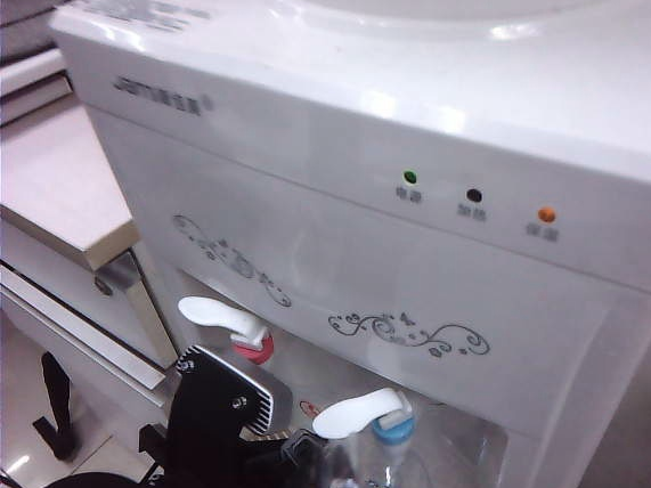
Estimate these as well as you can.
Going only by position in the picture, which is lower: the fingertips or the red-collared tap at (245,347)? The fingertips
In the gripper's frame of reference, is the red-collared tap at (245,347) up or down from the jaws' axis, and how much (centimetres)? 14.6 cm down
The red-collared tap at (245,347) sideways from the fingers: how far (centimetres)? 7.5 cm left
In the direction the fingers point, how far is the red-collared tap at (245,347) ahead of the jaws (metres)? Roughly 0.183 m
